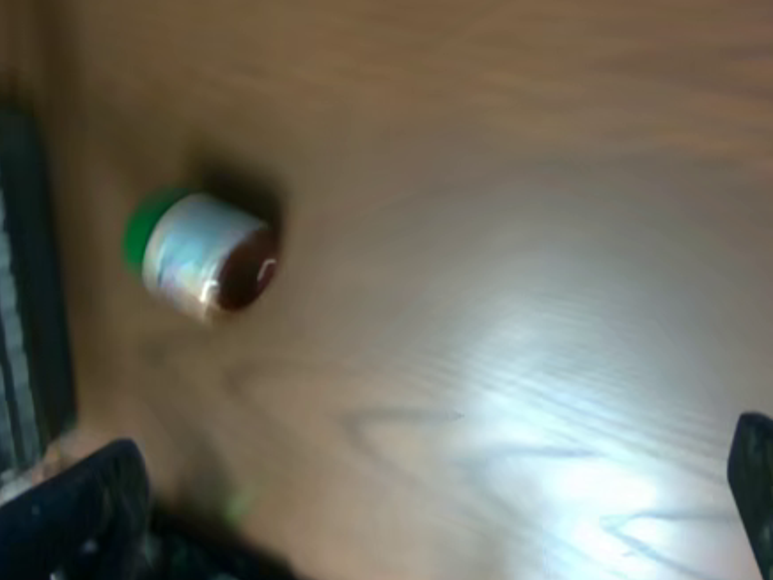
| the small jar at x=199, y=247 left or right of hand | left |
| forward fingertip travel left to the small jar at x=199, y=247 | 0.263 metres |
| Euclidean distance to the green lid at x=158, y=203 from fingertips | 0.345 metres |
